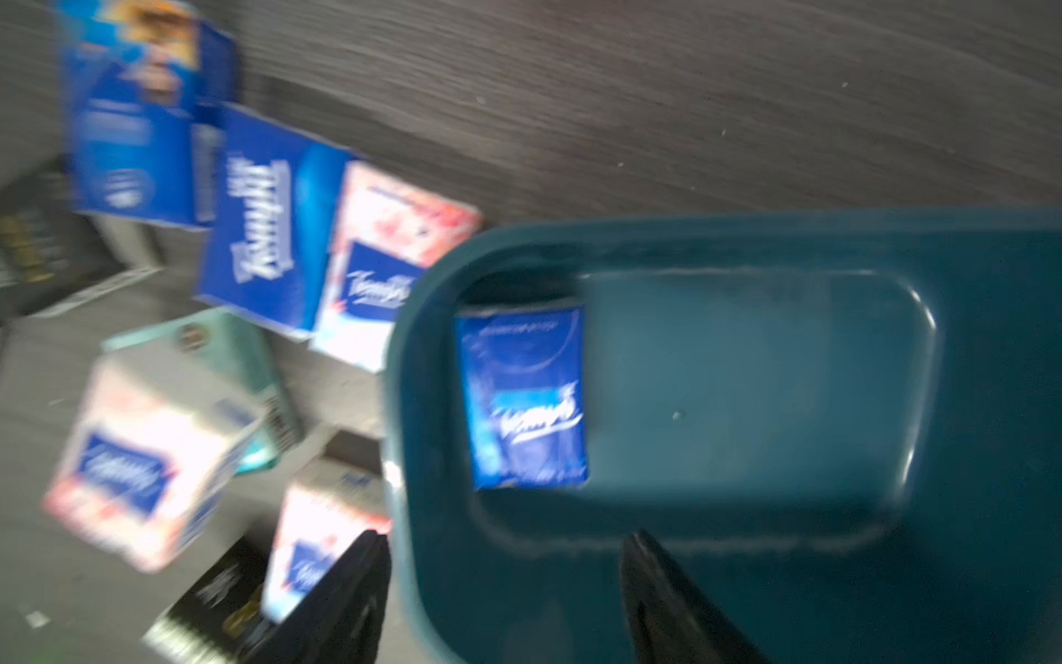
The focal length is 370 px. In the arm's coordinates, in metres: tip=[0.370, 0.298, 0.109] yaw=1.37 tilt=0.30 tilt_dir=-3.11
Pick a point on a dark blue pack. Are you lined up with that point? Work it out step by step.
Dark blue pack: at (521, 349)
Where the gripper would land: (529, 438)
Offset right in the picture ≈ -0.004 m
Offset up in the picture ≈ 0.035 m
Picture right, in the arm's axes = (cos(yaw), sin(yaw)) = (cos(1.37), sin(1.37)) = (0.199, 0.980)
Picture up, in the arm's axes = (-sin(yaw), cos(yaw)) = (-0.980, 0.199)
Move = offset right × picture right + offset up × picture up = -0.004 × (0.199, 0.980) + 0.035 × (-0.980, 0.199) = (-0.035, 0.003) m
New position = tip + move = (0.370, 0.298) + (-0.035, 0.003) = (0.335, 0.301) m
Length of the move = √((-0.035)² + 0.003²) = 0.035 m
Lined up (within 0.02 m)? 0.035 ≥ 0.02, so no
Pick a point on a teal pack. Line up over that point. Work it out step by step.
Teal pack: at (212, 335)
Where the gripper would land: (529, 438)
Offset right in the picture ≈ -0.143 m
Offset up in the picture ≈ 0.036 m
Picture right, in the arm's axes = (cos(yaw), sin(yaw)) = (cos(1.37), sin(1.37)) = (0.199, 0.980)
Picture up, in the arm's axes = (-sin(yaw), cos(yaw)) = (-0.980, 0.199)
Move = offset right × picture right + offset up × picture up = -0.143 × (0.199, 0.980) + 0.036 × (-0.980, 0.199) = (-0.064, -0.133) m
New position = tip + move = (0.370, 0.298) + (-0.064, -0.133) = (0.306, 0.165) m
Length of the move = √((-0.064)² + (-0.133)²) = 0.148 m
Lined up to begin with (within 0.02 m)? 0.148 ≥ 0.02, so no
